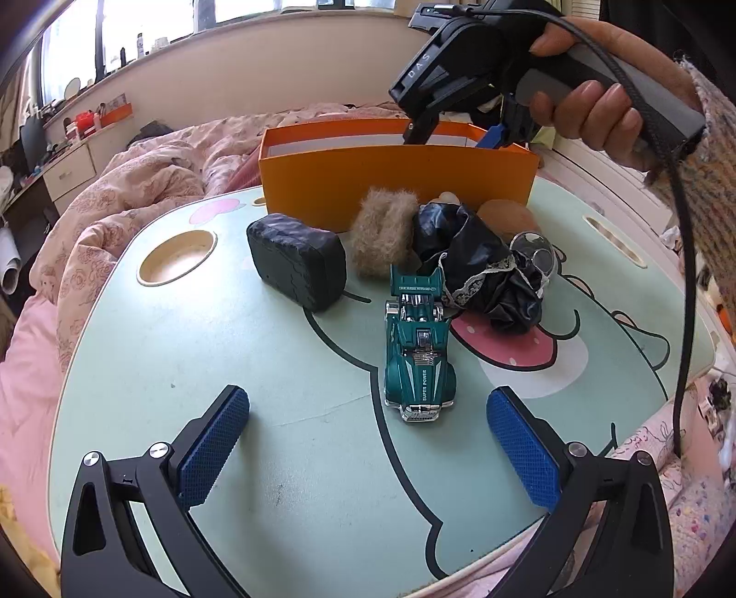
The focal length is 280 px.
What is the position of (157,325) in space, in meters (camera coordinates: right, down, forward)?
(-0.128, 0.010, 0.139)

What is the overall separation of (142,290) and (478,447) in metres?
0.229

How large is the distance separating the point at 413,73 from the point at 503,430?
0.672 feet

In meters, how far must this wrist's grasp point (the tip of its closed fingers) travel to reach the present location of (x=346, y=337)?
0.024

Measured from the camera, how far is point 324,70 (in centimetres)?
92.4

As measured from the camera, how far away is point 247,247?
0.628 feet

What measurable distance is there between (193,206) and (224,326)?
0.665 feet

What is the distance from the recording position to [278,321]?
0.467ft

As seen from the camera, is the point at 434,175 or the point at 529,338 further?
the point at 434,175

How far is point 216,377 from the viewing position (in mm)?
117

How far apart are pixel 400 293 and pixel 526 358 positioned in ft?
0.240

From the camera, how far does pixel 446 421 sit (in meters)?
0.105

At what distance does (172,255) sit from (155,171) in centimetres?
32.9

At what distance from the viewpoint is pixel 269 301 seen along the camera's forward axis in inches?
6.02

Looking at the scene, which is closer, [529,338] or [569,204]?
[529,338]

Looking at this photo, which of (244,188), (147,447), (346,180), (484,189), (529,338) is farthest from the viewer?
(244,188)

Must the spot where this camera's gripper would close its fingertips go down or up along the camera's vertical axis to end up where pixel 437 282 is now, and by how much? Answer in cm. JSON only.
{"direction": "up", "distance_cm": 4.7}

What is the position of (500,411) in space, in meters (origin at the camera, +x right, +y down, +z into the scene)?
(0.050, 0.039, 0.093)

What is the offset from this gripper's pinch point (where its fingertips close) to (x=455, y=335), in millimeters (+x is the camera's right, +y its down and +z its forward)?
(45, -22, 6)

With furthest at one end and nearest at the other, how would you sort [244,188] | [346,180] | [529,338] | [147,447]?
[244,188]
[346,180]
[529,338]
[147,447]

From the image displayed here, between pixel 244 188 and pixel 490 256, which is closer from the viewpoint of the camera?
pixel 490 256

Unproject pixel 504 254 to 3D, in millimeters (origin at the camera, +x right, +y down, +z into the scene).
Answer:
(65, -26, 120)

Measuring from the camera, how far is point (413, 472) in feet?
0.298

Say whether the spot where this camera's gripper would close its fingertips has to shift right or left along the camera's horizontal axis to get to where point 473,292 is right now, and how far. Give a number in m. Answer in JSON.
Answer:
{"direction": "right", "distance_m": 0.051}

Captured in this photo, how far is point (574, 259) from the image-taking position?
0.191 m

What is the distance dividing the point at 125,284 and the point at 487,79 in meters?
0.301

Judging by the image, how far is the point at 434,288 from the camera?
0.122 m
